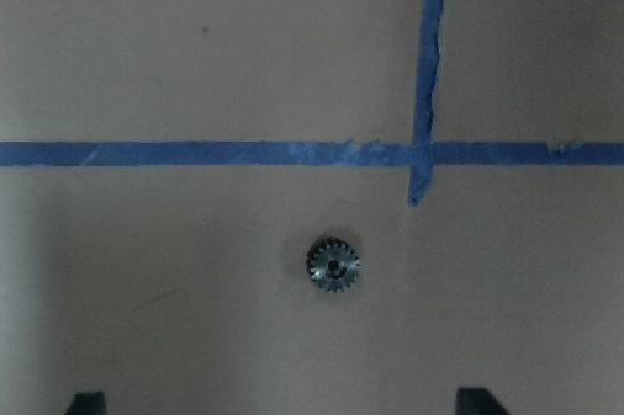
- Give the sideways, vertical and forward/back distances from the fingertips to the small black toothed bearing gear at <332, 259>.
A) right by 30 mm, then up by 21 mm, then forward by 89 mm
B) left by 30 mm, then down by 21 mm, then forward by 89 mm
C) left by 30 mm, then up by 21 mm, then forward by 89 mm
D) right by 30 mm, then down by 21 mm, then forward by 89 mm
- A)
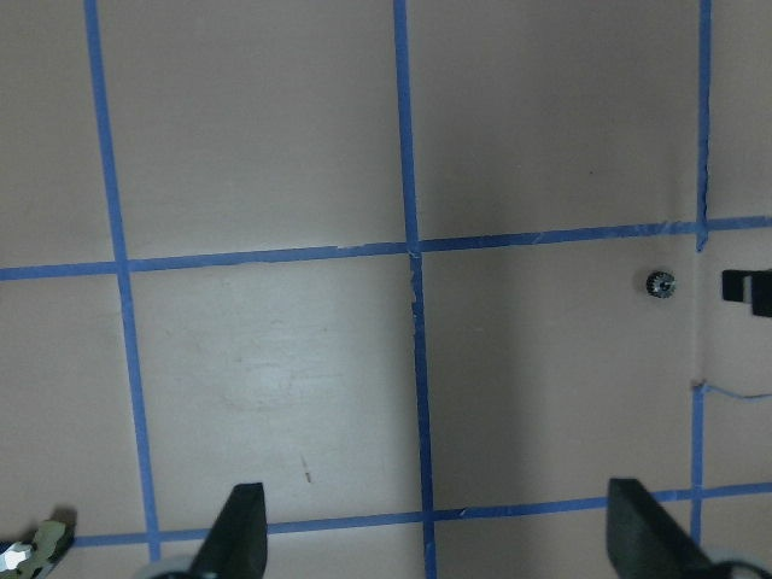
- Give the sideways, vertical and forward/back distances from the fingertips to the small black toothed bearing gear at <660, 282>.
A) right by 212 mm, then down by 30 mm, then forward by 314 mm
B) left by 212 mm, then up by 30 mm, then forward by 314 mm
C) left by 212 mm, then down by 30 mm, then forward by 314 mm
D) right by 212 mm, then up by 30 mm, then forward by 314 mm
- D)
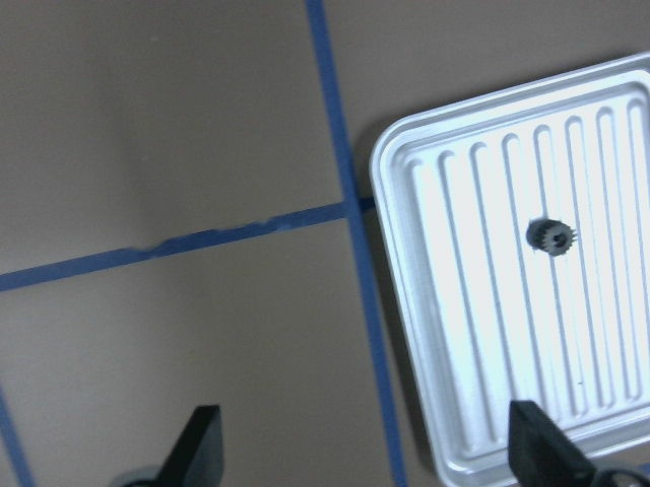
- Give the sideways, vertical and forward/back distances from the fingertips to the small black toothed bearing gear at <549, 235>.
A) left by 128 mm, then down by 47 mm, then forward by 145 mm
B) right by 128 mm, then down by 47 mm, then forward by 145 mm
C) right by 128 mm, then up by 47 mm, then forward by 145 mm
D) left by 128 mm, then up by 47 mm, then forward by 145 mm
- C)
